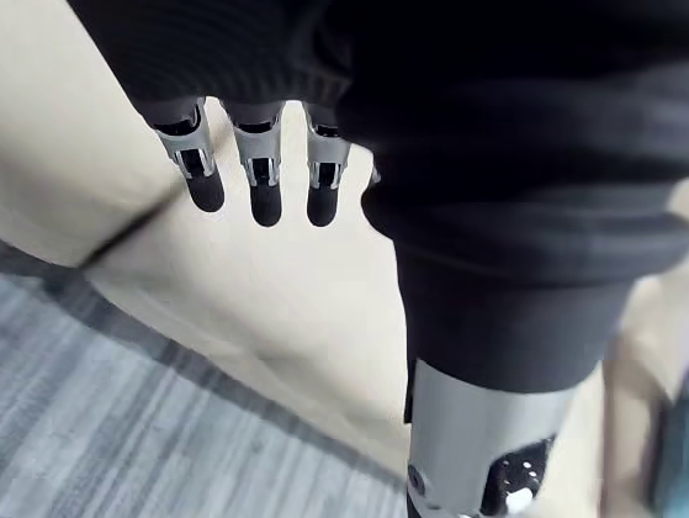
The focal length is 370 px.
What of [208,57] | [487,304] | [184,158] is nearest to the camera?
[487,304]

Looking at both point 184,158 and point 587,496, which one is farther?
point 587,496

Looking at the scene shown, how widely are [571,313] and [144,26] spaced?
11.1 cm

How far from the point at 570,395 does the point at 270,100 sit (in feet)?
0.373

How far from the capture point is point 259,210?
8.28 inches

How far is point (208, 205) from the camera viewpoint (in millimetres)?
202

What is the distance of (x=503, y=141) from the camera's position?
55 mm

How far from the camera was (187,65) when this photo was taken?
0.101m

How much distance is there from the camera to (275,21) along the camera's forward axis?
0.272 ft

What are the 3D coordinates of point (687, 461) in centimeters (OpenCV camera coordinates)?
(79.3, 47.0, 85.4)

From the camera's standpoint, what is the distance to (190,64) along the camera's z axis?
0.330 ft

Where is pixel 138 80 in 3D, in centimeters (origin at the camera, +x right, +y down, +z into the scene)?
(-6.1, -5.3, 11.2)

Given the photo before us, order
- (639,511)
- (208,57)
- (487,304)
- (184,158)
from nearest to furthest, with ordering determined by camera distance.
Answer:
1. (487,304)
2. (208,57)
3. (184,158)
4. (639,511)

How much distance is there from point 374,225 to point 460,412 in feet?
0.132

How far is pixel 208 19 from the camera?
0.085m

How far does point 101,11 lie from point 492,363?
117mm

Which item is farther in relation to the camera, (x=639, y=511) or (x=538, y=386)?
(x=639, y=511)

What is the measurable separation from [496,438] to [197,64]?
11.3cm

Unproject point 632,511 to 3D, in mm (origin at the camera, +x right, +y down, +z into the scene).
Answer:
(683, 598, 870)

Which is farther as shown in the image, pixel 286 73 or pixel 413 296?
pixel 286 73

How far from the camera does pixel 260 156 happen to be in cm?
16.6

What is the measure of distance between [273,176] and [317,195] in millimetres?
24

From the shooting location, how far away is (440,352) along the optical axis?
0.236ft
